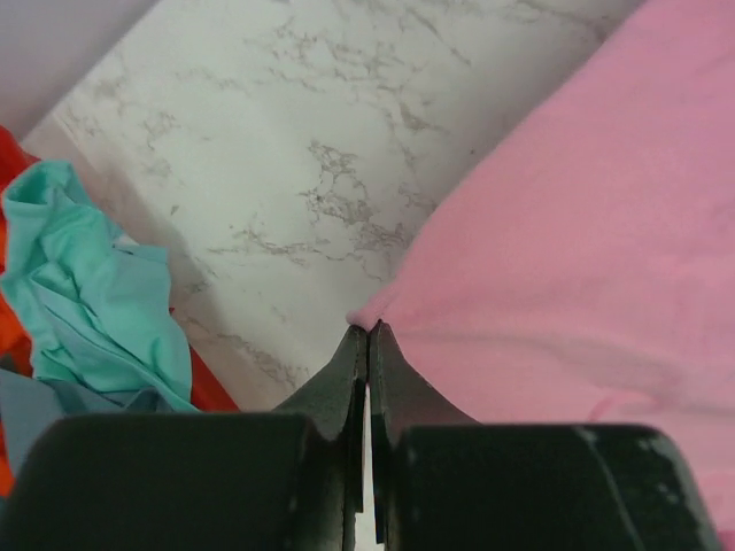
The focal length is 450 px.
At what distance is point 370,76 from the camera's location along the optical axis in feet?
1.375

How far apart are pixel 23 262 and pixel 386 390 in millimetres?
378

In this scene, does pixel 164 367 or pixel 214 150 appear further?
pixel 214 150

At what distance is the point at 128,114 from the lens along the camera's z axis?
1.472 ft

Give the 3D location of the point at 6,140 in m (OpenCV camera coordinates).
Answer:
(-0.313, -0.116, 0.379)

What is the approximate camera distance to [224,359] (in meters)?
0.426

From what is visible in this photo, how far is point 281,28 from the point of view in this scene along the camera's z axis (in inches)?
17.01

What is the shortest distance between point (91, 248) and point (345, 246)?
0.208 meters

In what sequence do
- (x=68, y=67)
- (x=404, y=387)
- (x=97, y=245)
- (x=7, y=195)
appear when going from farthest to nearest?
(x=68, y=67) → (x=97, y=245) → (x=7, y=195) → (x=404, y=387)

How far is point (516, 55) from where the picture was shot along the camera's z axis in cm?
40.3

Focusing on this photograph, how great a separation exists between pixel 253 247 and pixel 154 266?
0.089 m

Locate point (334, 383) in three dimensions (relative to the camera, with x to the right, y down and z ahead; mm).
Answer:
(-8, 22, 94)

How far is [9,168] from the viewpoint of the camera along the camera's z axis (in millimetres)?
376

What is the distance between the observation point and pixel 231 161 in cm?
43.3

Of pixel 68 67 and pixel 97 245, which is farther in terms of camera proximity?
pixel 68 67

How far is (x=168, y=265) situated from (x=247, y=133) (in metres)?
0.149

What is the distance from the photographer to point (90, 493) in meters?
0.031

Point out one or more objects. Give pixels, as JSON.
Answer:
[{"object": "pink cloth", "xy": [574, 230]}]
